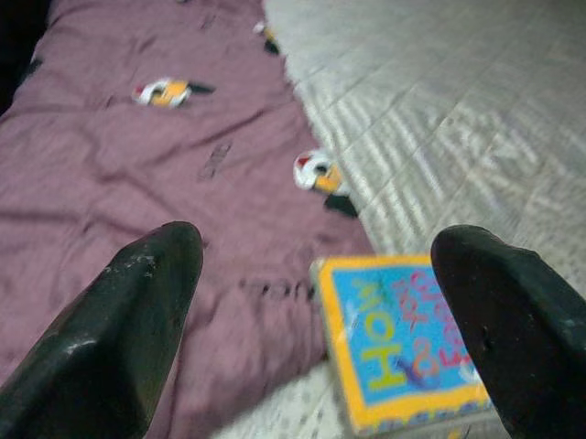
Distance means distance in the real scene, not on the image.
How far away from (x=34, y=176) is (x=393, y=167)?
0.513 metres

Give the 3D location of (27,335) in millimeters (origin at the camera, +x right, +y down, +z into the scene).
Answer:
(-248, 107, 343)

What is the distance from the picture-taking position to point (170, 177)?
1.649 feet

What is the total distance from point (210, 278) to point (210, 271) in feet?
0.050

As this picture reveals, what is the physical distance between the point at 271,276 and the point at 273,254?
0.099 ft

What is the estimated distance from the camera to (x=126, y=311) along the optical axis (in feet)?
0.201

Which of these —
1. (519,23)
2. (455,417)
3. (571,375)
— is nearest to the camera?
(571,375)

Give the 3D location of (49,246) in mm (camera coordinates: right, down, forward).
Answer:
(-275, 30, 412)

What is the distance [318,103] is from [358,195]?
0.253 metres

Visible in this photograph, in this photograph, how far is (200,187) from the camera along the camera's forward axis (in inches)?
19.56

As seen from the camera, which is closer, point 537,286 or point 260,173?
point 537,286

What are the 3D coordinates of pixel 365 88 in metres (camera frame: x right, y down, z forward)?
(0.142, -0.271, 0.768)

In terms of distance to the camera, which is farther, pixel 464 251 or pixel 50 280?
pixel 50 280

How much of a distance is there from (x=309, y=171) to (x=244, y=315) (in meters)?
0.271

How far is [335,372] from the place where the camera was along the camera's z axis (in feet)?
1.123

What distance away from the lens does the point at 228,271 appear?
37.5 centimetres

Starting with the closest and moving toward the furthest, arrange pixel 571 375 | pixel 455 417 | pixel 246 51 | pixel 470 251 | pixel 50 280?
pixel 571 375, pixel 470 251, pixel 455 417, pixel 50 280, pixel 246 51

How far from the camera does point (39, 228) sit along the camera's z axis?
0.429 m

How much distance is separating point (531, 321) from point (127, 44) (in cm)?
88.7

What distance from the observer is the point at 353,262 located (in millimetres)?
411

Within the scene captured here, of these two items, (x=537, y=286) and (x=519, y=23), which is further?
(x=519, y=23)

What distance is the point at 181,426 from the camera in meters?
0.277

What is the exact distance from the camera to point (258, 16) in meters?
0.906
